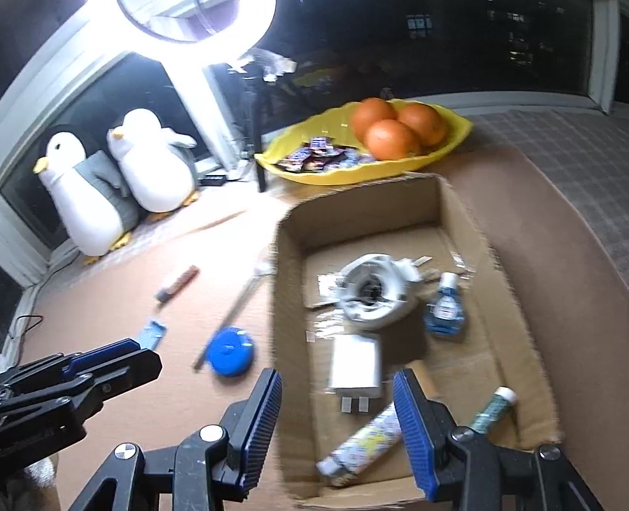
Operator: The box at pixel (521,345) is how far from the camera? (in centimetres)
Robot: 15.9 cm
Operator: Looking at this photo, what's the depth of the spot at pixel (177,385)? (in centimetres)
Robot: 27.8 cm
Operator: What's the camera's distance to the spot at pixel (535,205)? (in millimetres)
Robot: 295 mm
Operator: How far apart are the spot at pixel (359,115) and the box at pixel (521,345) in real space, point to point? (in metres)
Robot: 0.378 m
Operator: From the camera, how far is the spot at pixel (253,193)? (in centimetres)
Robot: 46.1 cm
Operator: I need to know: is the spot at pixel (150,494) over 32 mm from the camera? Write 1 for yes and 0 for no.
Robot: 1
